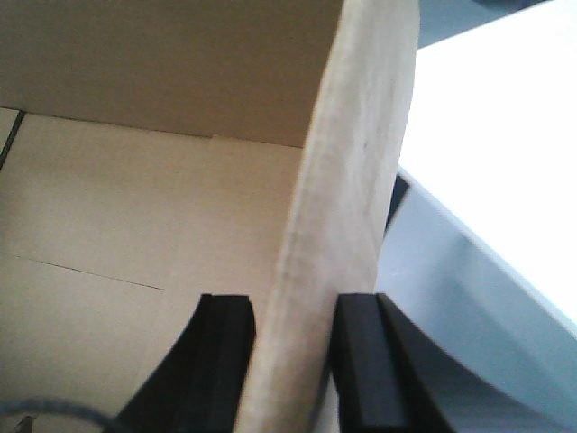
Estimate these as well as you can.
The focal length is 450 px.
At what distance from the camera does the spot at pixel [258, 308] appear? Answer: Roughly 311 mm
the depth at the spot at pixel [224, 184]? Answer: Roughly 347 mm
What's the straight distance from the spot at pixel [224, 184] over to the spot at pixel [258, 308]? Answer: Roughly 101 mm
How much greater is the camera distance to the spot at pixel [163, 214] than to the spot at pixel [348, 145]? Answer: Roughly 253 mm
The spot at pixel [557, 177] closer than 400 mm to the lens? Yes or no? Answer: No
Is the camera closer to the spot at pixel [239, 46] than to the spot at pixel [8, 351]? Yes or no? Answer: Yes
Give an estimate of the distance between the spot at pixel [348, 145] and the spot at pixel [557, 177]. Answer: Roughly 640 mm
